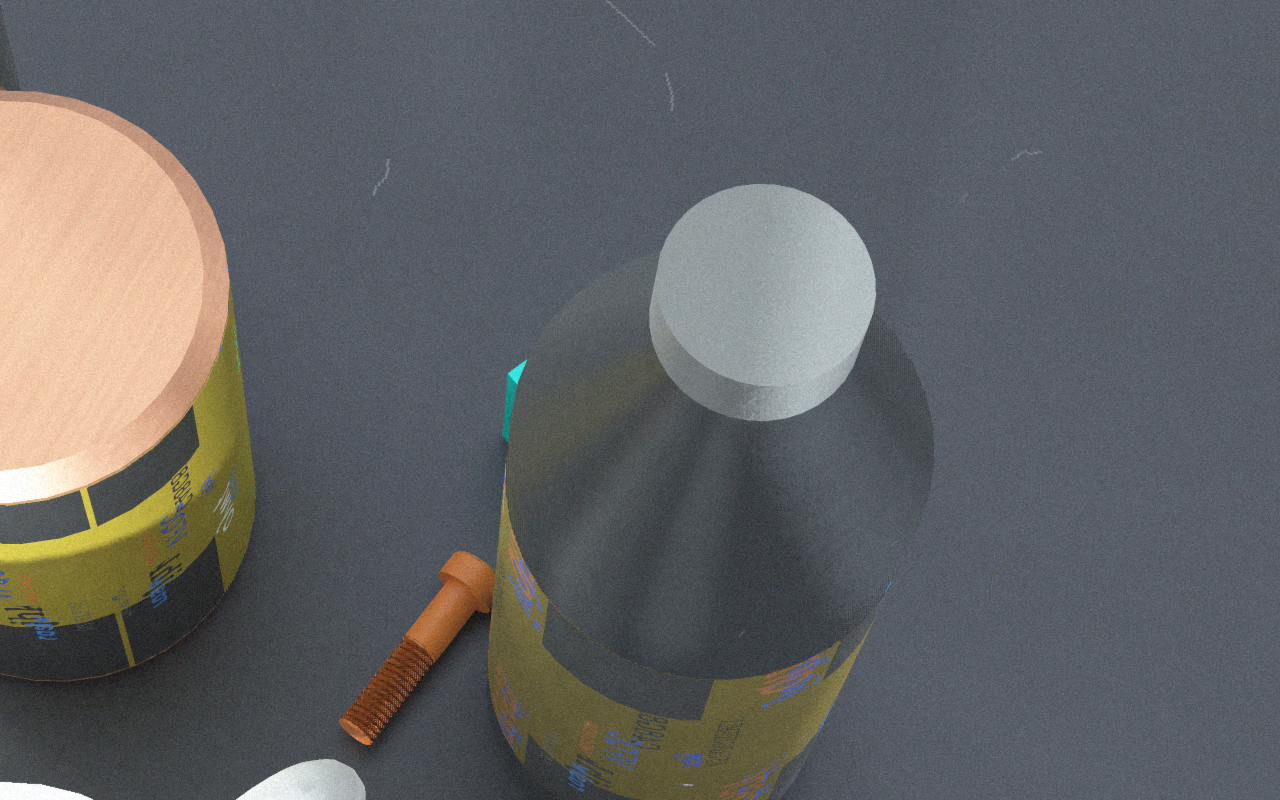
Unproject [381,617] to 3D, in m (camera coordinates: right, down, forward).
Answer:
(-0.051, 0.042, 0.601)

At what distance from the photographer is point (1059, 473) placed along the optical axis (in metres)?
0.622

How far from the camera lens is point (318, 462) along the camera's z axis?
2.005 feet

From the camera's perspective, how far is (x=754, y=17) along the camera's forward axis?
655 mm

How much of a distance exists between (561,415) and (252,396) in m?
0.171

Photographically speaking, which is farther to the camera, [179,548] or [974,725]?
[974,725]

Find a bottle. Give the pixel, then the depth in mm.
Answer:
(702, 509), 443 mm

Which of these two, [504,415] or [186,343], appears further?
[504,415]

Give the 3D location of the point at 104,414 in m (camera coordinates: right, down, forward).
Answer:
(-0.086, 0.002, 0.495)

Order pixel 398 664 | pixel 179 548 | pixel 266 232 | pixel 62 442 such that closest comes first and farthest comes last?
pixel 62 442 < pixel 179 548 < pixel 398 664 < pixel 266 232

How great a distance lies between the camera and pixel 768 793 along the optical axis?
1.876ft

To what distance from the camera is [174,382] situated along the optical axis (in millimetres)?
499

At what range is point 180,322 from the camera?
502mm

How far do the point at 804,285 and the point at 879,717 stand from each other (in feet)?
0.656

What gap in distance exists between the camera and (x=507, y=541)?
0.496m

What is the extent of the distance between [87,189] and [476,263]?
0.134 meters

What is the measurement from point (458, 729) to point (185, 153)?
135 mm

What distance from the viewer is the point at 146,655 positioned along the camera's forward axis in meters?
0.587
